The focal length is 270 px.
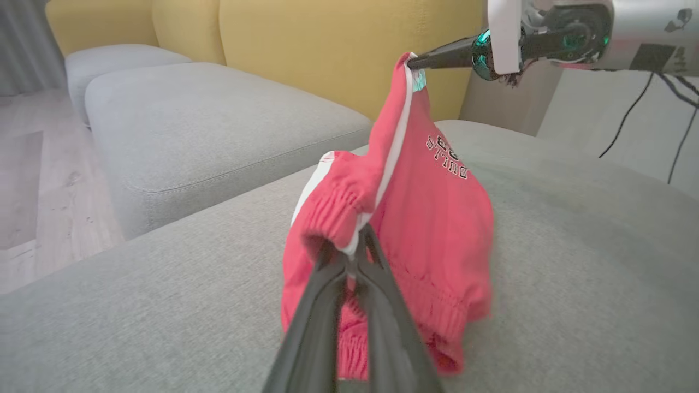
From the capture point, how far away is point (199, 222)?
276 mm

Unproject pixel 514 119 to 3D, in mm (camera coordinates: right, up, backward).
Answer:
(477, 260, -766)

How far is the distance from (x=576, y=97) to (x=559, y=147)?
544 mm

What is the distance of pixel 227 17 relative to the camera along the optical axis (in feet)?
3.722

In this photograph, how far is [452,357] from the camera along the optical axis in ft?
0.468

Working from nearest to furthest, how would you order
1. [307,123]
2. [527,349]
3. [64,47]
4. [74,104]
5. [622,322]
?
[527,349]
[622,322]
[307,123]
[74,104]
[64,47]

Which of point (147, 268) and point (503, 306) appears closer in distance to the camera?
point (503, 306)

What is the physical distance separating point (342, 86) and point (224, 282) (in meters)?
0.705

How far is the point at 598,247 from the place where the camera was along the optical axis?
25.7 cm

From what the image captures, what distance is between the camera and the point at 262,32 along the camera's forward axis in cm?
97.5

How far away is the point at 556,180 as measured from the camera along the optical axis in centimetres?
36.1

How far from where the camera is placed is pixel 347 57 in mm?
724

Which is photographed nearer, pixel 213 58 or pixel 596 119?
pixel 596 119

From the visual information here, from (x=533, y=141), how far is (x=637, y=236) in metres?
0.259

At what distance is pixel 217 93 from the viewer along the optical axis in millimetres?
696

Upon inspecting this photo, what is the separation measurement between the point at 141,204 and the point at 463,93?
2.781 feet

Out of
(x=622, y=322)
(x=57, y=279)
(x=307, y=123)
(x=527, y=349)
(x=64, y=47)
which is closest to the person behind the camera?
(x=527, y=349)

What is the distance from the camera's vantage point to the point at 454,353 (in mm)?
142

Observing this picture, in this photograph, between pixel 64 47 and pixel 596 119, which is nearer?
pixel 596 119

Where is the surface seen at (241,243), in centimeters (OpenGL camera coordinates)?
(-10.0, -3.2, -24.5)

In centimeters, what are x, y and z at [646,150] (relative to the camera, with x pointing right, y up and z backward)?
(87.0, 17.1, -73.8)

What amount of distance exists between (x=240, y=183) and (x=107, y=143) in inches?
13.14

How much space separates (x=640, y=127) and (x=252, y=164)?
1060mm
